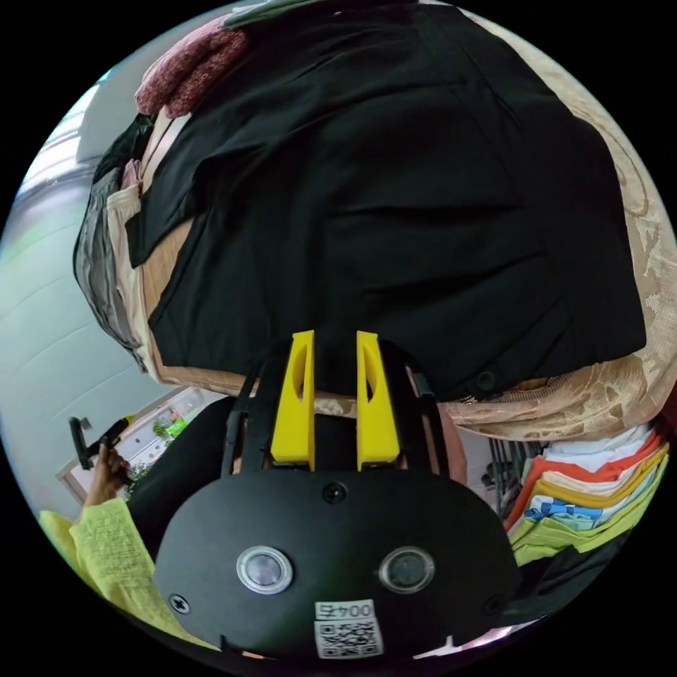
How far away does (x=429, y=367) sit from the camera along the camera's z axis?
0.15 metres

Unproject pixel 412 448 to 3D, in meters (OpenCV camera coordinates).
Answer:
(0.026, 0.037, 0.061)

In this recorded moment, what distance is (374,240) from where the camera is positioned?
147mm

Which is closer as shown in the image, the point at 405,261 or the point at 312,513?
the point at 312,513

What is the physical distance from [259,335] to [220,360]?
0.419ft

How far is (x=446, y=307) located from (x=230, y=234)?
0.26 metres

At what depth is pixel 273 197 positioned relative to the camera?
165mm

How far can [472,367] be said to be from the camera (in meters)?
0.13

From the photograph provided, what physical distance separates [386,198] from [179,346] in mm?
541

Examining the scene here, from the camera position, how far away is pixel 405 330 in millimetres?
158

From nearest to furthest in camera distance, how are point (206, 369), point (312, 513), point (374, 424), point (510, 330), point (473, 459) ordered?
point (312, 513)
point (374, 424)
point (510, 330)
point (206, 369)
point (473, 459)

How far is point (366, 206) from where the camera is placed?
0.14 metres

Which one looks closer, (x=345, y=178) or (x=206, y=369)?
(x=345, y=178)

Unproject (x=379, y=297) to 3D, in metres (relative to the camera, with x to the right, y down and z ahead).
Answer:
(0.033, -0.040, 0.162)

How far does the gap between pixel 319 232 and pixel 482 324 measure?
15.9 cm

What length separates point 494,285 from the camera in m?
0.11

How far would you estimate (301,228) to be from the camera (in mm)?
171

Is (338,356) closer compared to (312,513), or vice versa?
(312,513)

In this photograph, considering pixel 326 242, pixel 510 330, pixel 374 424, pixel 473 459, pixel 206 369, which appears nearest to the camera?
pixel 374 424

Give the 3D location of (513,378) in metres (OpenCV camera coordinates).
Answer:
(0.132, 0.026, 0.114)

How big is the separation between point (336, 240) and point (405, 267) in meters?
0.07

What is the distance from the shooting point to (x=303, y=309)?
0.20 meters

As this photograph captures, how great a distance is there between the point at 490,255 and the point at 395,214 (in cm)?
7.8
